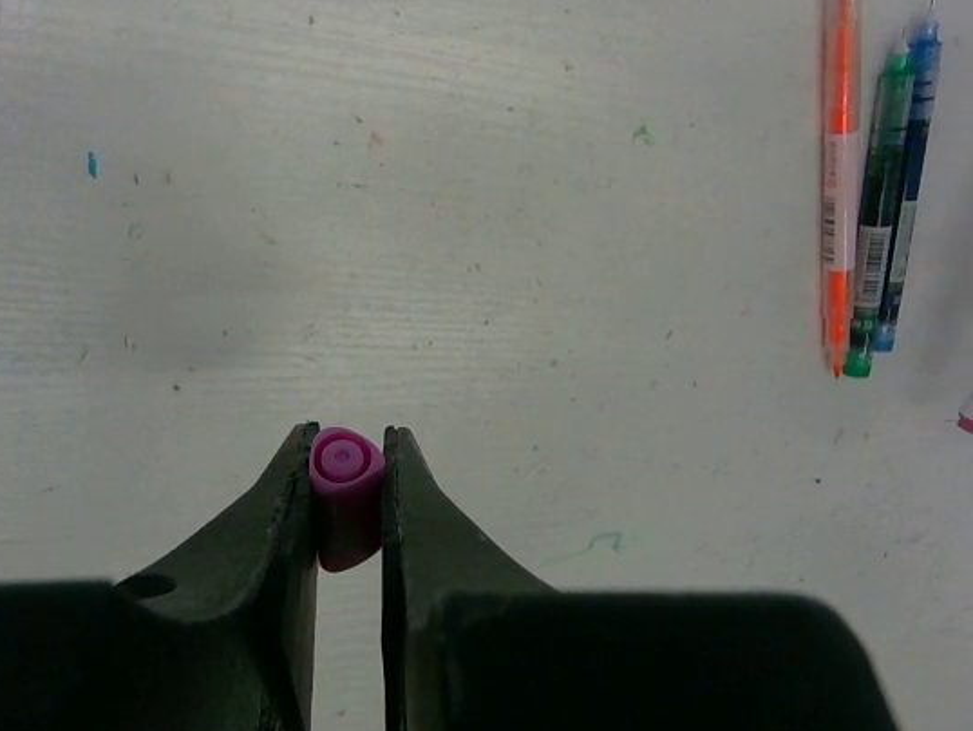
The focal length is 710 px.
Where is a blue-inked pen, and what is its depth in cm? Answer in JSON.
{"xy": [926, 38], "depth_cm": 23.1}
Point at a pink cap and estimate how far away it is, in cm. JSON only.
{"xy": [348, 464], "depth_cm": 11.6}
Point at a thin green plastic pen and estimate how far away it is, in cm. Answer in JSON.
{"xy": [894, 87], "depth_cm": 23.2}
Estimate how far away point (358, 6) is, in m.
0.183
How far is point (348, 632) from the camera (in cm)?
24.1
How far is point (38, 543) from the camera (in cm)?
20.1
